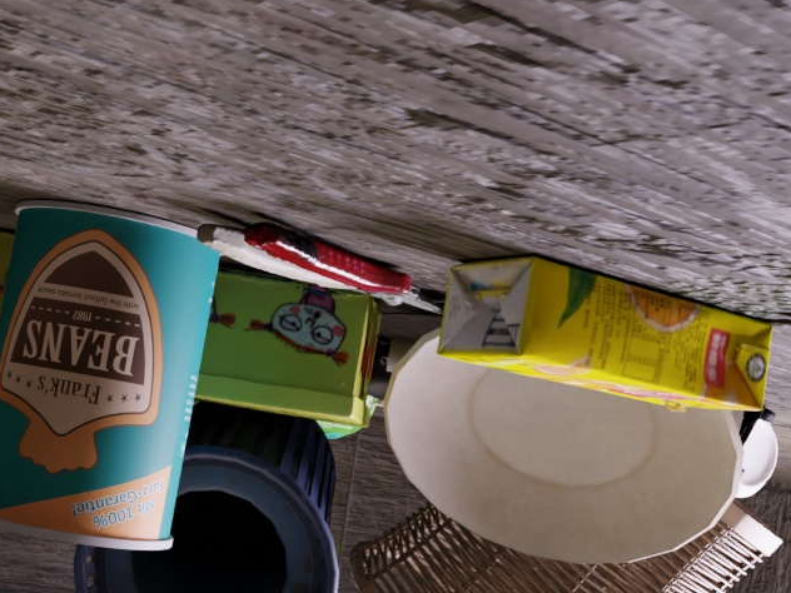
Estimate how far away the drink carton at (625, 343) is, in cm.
48.2
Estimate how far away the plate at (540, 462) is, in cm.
62.2
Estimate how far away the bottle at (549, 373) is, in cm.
65.9
